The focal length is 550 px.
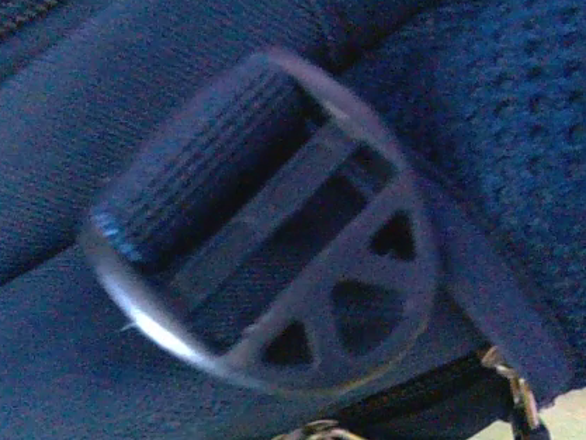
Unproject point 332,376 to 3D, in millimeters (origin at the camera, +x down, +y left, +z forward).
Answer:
(20, -5, 70)

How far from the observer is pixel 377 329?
0.237 feet

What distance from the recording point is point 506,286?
0.252 feet

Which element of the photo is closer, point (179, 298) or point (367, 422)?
point (179, 298)

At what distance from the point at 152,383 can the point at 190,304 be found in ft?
0.05

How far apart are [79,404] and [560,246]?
0.233ft

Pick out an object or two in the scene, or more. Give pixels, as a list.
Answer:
- round strap buckle [269,245]

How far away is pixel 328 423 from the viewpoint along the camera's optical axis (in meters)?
0.09

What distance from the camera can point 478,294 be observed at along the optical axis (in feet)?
0.25

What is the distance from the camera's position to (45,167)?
0.08 m

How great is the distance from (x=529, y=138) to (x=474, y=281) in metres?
0.02

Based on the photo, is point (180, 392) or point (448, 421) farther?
point (448, 421)

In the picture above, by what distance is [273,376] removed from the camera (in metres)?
0.07

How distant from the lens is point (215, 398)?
0.07 meters

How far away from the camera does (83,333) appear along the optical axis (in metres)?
0.08

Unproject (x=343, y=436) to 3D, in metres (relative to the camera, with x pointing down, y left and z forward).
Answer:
(0.036, -0.008, 0.088)

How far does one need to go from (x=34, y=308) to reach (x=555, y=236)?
7.5 cm
